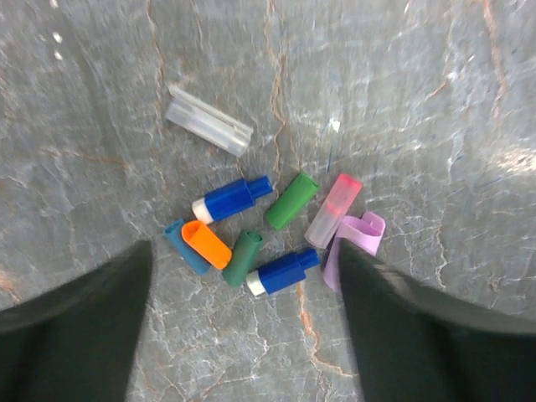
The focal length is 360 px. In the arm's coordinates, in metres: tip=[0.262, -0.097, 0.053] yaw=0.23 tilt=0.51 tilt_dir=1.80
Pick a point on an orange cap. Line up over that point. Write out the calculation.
Orange cap: pixel (199, 236)
Spot straight below the gripper: (244, 214)
Offset right in the image ≈ -0.022 m
Offset up in the image ≈ -0.011 m
Image right, in the arm's axes = (cos(yaw), sin(yaw)) = (cos(0.23), sin(0.23)) = (0.974, 0.228)
Image up, in the arm's axes = (-sin(yaw), cos(yaw)) = (-0.228, 0.974)
Move = offset right · image right + offset up · image up = -0.022 · (0.974, 0.228) + (-0.011) · (-0.228, 0.974) = (-0.019, -0.016) m
New position = tip + move = (0.262, -0.097) + (-0.019, -0.016) = (0.243, -0.113) m
Length of the move = √((-0.019)² + (-0.016)²) = 0.025 m
Lined up already (within 0.02 m)? 0.025 ≥ 0.02, so no
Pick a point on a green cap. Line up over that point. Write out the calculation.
Green cap: pixel (301, 192)
Spot straight below the gripper: (244, 214)
Offset right in the image ≈ 0.028 m
Offset up in the image ≈ 0.011 m
Image right, in the arm's axes = (cos(yaw), sin(yaw)) = (cos(0.23), sin(0.23)) = (0.974, 0.228)
Image up, in the arm's axes = (-sin(yaw), cos(yaw)) = (-0.228, 0.974)
Move = offset right · image right + offset up · image up = 0.028 · (0.974, 0.228) + 0.011 · (-0.228, 0.974) = (0.025, 0.017) m
New position = tip + move = (0.262, -0.097) + (0.025, 0.017) = (0.287, -0.080) m
Length of the move = √(0.025² + 0.017²) = 0.030 m
Lined up already (within 0.02 m)? 0.030 ≥ 0.02, so no
